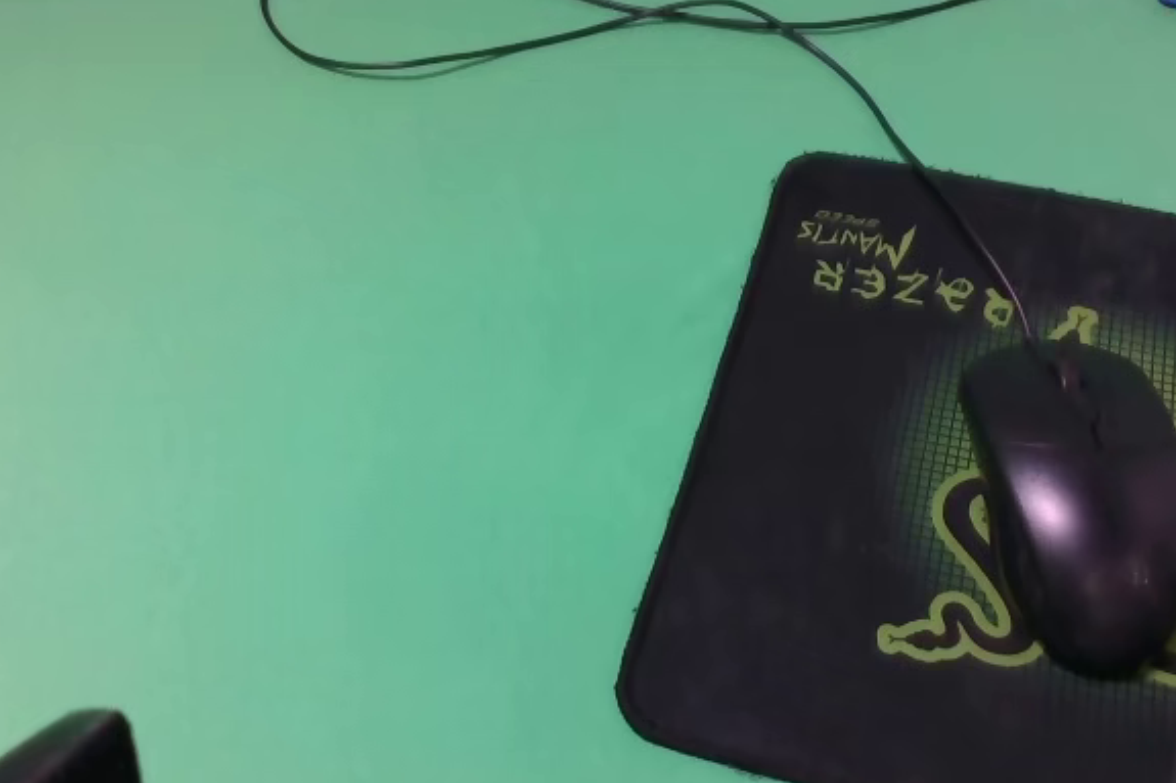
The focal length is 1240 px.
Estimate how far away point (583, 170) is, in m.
0.488
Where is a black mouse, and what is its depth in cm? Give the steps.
Pixel: (1072, 428)
Opposite edges: (1053, 341), (1128, 672)
Size in the image = √((1128 - 1053)² + (672 - 341)²) = 339 px
True size ≈ 10.9 cm
Distance = focal length × true size / size in the image = 1240 × 10.9 / 339 = 39.9 cm
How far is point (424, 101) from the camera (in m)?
0.511
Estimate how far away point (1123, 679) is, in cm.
36.4
